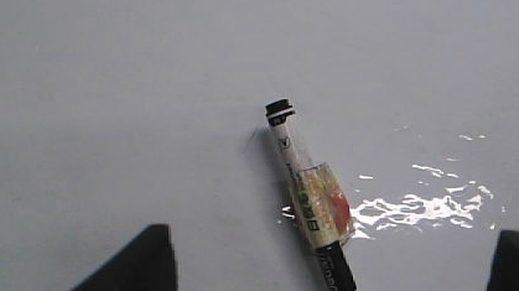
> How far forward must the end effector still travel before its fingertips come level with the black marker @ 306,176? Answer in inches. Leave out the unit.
7.4
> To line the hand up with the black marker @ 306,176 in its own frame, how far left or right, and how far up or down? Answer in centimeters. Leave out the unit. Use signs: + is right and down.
(-1.1, 7.9)
